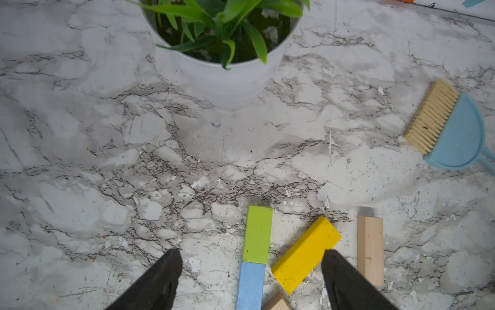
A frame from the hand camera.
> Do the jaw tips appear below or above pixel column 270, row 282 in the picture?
above
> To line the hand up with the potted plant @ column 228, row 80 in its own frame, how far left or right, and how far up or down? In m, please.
left by 0.018 m / up by 0.077 m
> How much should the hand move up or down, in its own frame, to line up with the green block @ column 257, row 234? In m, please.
down by 0.081 m
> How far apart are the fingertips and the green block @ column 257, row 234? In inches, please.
4.6 in
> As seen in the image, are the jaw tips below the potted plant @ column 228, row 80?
yes
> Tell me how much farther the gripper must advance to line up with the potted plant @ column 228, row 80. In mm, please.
91 mm
